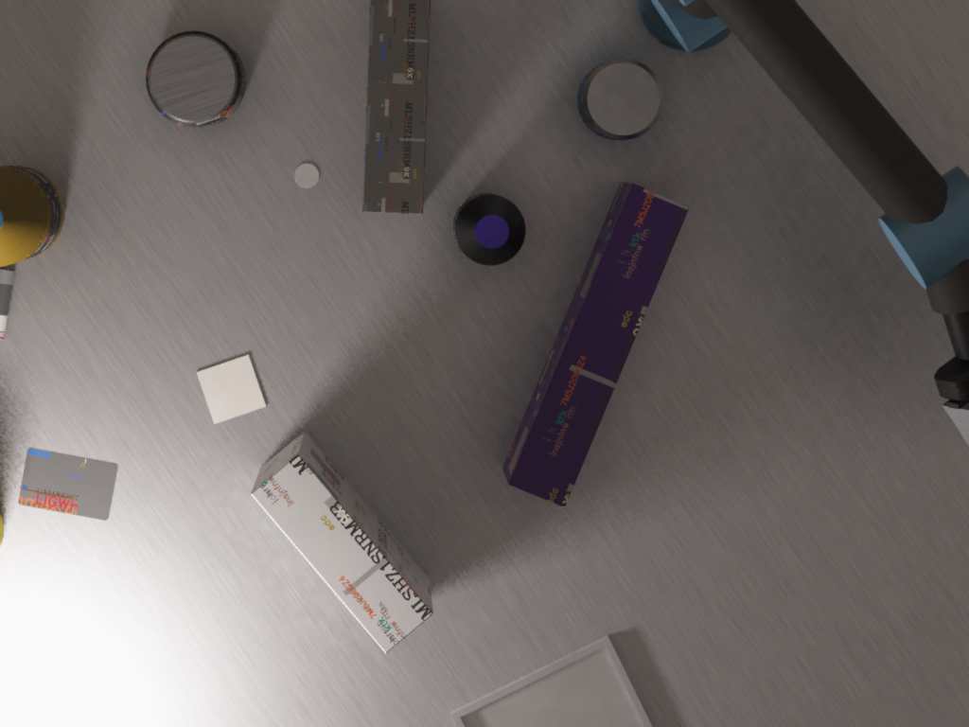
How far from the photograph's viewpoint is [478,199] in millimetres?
3630

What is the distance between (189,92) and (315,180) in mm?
199

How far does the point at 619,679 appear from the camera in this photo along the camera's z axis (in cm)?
379.3

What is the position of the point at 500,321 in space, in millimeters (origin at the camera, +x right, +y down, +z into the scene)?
(15, -40, 3775)

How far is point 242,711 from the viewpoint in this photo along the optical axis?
3.79 meters

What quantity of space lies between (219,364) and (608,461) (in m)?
0.38

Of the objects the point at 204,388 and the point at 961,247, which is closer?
the point at 961,247

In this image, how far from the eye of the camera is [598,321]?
3.59m

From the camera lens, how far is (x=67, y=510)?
3773 mm

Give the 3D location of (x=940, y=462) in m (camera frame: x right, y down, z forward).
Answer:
(0.430, 0.093, 3.793)

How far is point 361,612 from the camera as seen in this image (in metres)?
3.50

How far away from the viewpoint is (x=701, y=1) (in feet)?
11.39

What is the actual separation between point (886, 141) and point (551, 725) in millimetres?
708

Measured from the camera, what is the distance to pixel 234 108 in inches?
144.96

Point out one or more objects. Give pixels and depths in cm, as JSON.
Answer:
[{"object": "box", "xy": [344, 541], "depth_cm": 349.9}, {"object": "card", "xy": [67, 484], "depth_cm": 377.2}]

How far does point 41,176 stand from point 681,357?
2.039 ft

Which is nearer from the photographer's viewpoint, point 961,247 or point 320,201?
point 961,247
